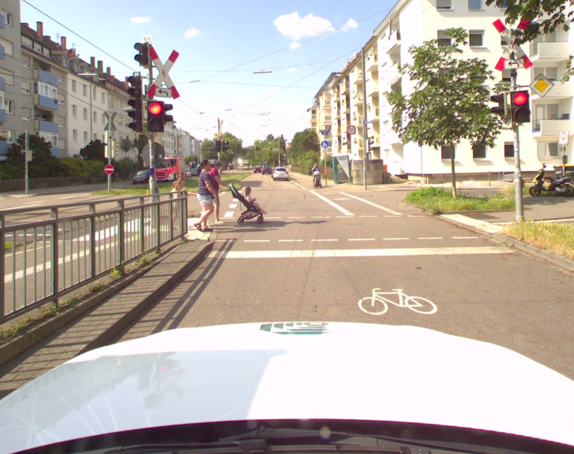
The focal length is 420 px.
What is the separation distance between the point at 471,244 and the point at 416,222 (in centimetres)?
315

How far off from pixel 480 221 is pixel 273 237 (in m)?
5.23

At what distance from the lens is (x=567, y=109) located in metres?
30.2

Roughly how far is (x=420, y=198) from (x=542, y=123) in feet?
67.2

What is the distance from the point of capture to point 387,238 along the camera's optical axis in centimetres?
851

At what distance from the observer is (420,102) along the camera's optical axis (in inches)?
558

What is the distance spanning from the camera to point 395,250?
7340 mm

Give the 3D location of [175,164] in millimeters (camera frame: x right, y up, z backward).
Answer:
(-12514, 6939, -47151)

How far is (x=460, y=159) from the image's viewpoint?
3067cm

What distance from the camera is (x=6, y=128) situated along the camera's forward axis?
37.5m

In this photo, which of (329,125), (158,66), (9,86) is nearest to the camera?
(158,66)

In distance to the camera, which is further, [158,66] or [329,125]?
[329,125]

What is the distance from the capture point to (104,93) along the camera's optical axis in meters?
62.7

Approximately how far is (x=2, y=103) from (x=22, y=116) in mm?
7346

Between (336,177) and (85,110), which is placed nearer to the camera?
(336,177)

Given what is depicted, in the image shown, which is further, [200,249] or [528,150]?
[528,150]

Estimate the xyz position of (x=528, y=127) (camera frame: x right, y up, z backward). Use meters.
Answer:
(17.98, 7.29, -30.54)

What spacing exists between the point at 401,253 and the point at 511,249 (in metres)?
1.92

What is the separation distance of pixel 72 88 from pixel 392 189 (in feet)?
152

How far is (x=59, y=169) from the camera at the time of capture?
39307mm

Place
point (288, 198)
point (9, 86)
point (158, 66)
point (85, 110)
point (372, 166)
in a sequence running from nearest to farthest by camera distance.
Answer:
1. point (158, 66)
2. point (288, 198)
3. point (372, 166)
4. point (9, 86)
5. point (85, 110)

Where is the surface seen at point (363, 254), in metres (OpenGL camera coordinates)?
(1.28, -0.42, -7.10)

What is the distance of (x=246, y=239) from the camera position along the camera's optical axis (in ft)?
28.6
